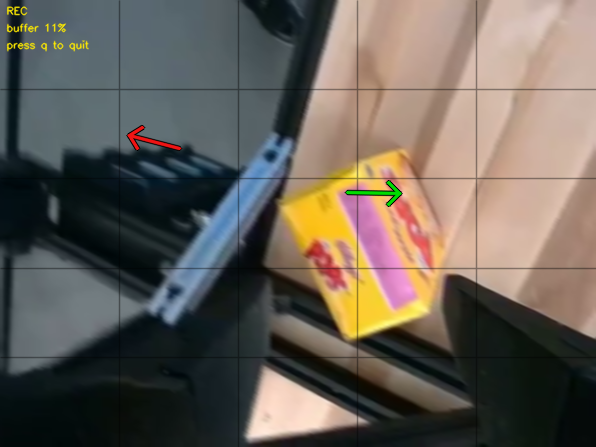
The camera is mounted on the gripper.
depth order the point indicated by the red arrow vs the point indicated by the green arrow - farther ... The point indicated by the red arrow
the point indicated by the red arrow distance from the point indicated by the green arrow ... 27.9 centimetres
